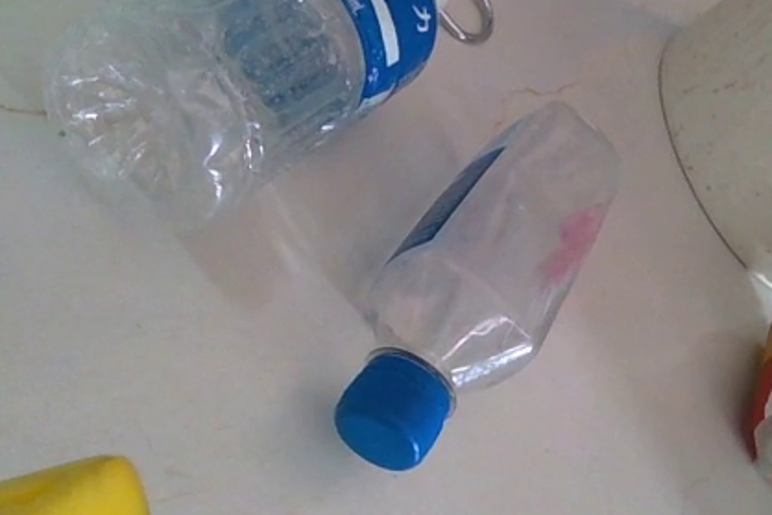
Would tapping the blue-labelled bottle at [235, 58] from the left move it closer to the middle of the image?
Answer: yes
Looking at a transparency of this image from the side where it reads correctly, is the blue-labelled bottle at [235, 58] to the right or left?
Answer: left
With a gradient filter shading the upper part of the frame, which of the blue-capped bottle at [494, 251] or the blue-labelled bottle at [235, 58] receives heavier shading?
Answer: the blue-labelled bottle
